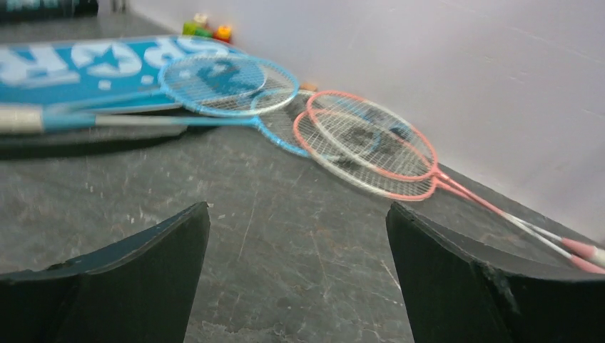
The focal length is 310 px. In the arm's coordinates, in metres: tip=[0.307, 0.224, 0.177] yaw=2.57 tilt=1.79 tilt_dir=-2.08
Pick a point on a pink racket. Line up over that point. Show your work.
Pink racket: at (354, 118)
Where the gripper would land: below the image
Error right in the image ≈ 0.132 m
Error up in the image ≈ 0.377 m
Image right, in the arm's axes = (cos(yaw), sin(yaw)) = (cos(2.57), sin(2.57)) = (-0.841, 0.541)
Image up, in the arm's axes = (-sin(yaw), cos(yaw)) = (-0.541, -0.841)
Move = error right × image right + error up × image up = 0.132 × (-0.841, 0.541) + 0.377 × (-0.541, -0.841) = (-0.315, -0.246) m
New position = tip + move = (0.307, 0.224) + (-0.315, -0.246) = (-0.008, -0.022) m
Distance to move = √((-0.315)² + (-0.246)²) = 0.400 m
Lined up before moving (within 0.02 m)? 0.400 ≥ 0.02, so no
